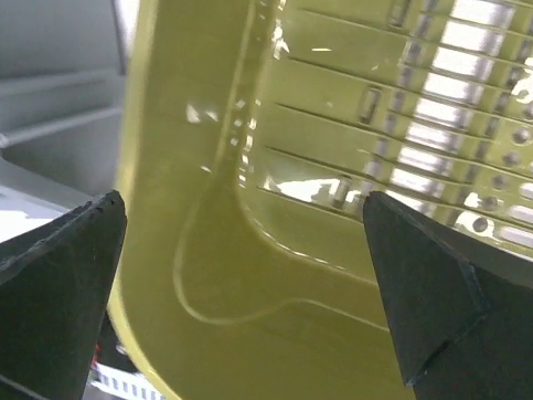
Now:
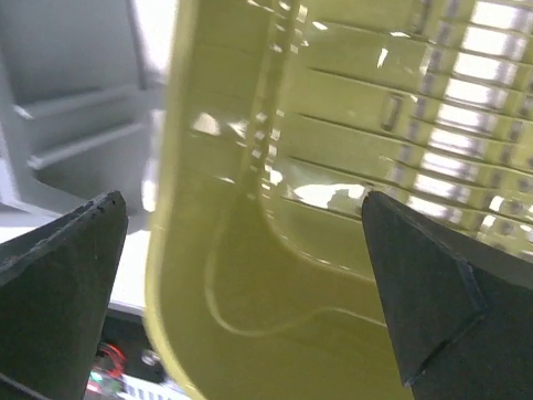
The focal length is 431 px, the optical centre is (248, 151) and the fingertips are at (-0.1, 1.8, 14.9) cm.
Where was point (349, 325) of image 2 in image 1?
[321, 317]
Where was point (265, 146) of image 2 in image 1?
[242, 135]
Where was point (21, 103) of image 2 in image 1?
out of view
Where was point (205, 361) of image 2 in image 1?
[170, 348]
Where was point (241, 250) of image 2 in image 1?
[213, 239]
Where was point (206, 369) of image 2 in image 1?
[171, 357]
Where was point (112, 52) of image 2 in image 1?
[90, 35]
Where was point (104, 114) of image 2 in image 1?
[79, 96]
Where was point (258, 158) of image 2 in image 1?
[235, 146]
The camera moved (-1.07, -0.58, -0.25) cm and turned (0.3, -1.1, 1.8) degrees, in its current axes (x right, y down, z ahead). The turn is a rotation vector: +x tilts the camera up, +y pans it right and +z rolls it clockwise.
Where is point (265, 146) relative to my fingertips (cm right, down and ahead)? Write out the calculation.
Same point in image 1: (242, 135)
Lens distortion: small
With the camera's turn undone = (242, 135) rotated by (-0.3, 1.1, -1.8) degrees = (250, 137)
Disparity in x = 250 - 265 = -15 px
Pixels from centre = 250 - 248 = 2 px
Depth = (focal length · move right - pixels from centre · move ahead) / disparity = (431 · (-1.07) - 2 · (-0.25)) / (-15) = (-461.17 - (-0.5)) / (-15) = -460.67 / (-15) = 30.7 cm
Right of the camera = (x - centre x) · depth / focal length = (265 - 248) · 30.7 / 431 = 1.2 cm
Down from the camera = (y - centre y) · depth / focal length = (146 - 151) · 30.7 / 431 = -0.4 cm
From the fingertips = (right, down, depth) - fingertips = (1.2, -0.4, 30.7) - (-0.1, 1.8, 14.9) = (1.3, -2.2, 15.8) cm
Between the fingers? no
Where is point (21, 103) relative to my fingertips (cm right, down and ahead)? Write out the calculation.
Same point in image 1: out of view, so can't triangulate
Depth by eye ≈ 21.7 cm
Right of the camera ≈ -11.6 cm
Down from the camera ≈ -2.4 cm
From the fingertips = (right, down, depth) - fingertips = (-11.6, -2.4, 21.7) - (-0.1, 1.8, 14.9) = (-11.5, -4.2, 6.8) cm
Between the fingers? no
